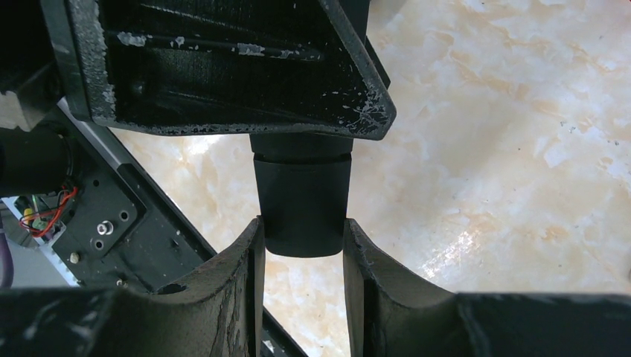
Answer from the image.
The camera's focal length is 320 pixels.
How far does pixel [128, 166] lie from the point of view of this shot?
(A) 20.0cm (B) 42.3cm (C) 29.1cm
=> (C) 29.1cm
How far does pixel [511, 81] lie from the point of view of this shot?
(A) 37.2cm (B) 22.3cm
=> (B) 22.3cm
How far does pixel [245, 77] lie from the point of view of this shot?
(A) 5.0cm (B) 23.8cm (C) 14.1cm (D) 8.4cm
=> (D) 8.4cm
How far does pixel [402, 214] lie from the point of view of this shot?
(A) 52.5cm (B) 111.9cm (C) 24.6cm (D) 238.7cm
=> (C) 24.6cm
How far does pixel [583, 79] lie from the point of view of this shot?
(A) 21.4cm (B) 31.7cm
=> (A) 21.4cm
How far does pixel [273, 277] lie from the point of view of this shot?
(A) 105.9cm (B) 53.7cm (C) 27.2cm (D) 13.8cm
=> (C) 27.2cm
